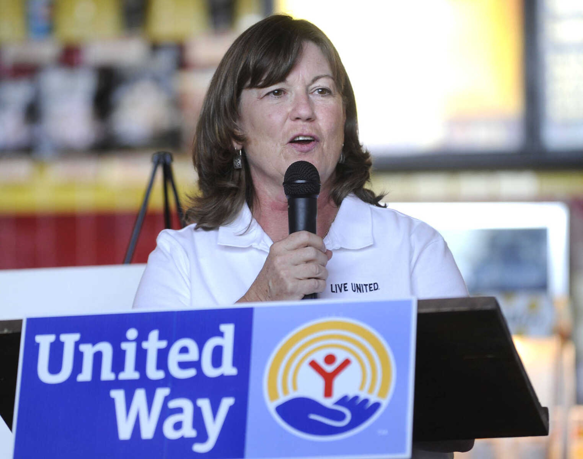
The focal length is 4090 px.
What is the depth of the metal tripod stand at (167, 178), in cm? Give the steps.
Endpoints: (162, 151), (130, 263)
Real size ≈ 17.4 cm
Apparent size = √((162 - 130)² + (263 - 151)²) = 116 px
Depth = focal length · real size / apparent size = 4090 · 17.4 / 116 = 613.5 cm
